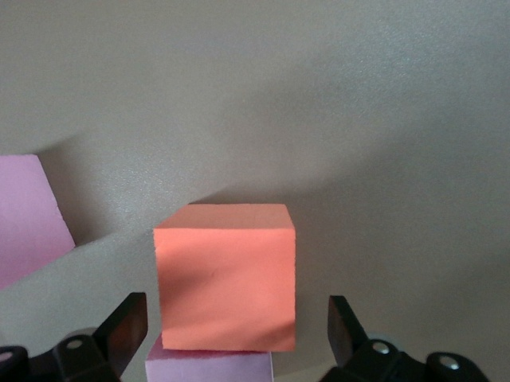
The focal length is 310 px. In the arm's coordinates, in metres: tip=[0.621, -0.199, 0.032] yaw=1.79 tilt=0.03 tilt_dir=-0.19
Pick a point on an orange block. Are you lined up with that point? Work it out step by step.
Orange block: at (225, 256)
Where the gripper would land: (238, 311)
Error right in the picture ≈ -0.002 m
Error up in the picture ≈ 0.037 m
Picture right, in the arm's axes = (cos(yaw), sin(yaw)) = (cos(1.79), sin(1.79)) = (-0.217, 0.976)
Picture up, in the arm's axes = (-sin(yaw), cos(yaw)) = (-0.976, -0.217)
Move = error right * picture right + error up * picture up = -0.002 * (-0.217, 0.976) + 0.037 * (-0.976, -0.217) = (-0.036, -0.010) m
New position = tip + move = (0.621, -0.199) + (-0.036, -0.010) = (0.585, -0.209) m
Distance to move = sqrt((-0.036)^2 + (-0.010)^2) = 0.037 m
Lined up (within 0.02 m)? 0.037 >= 0.02, so no
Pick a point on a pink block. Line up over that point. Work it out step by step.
Pink block: at (36, 238)
Where the gripper would land: (238, 311)
Error right in the picture ≈ -0.112 m
Error up in the picture ≈ 0.038 m
Picture right, in the arm's axes = (cos(yaw), sin(yaw)) = (cos(1.79), sin(1.79)) = (-0.217, 0.976)
Picture up, in the arm's axes = (-sin(yaw), cos(yaw)) = (-0.976, -0.217)
Move = error right * picture right + error up * picture up = -0.112 * (-0.217, 0.976) + 0.038 * (-0.976, -0.217) = (-0.013, -0.118) m
New position = tip + move = (0.621, -0.199) + (-0.013, -0.118) = (0.608, -0.317) m
Distance to move = sqrt((-0.013)^2 + (-0.118)^2) = 0.119 m
Lined up to begin with (within 0.02 m)? 0.119 >= 0.02, so no
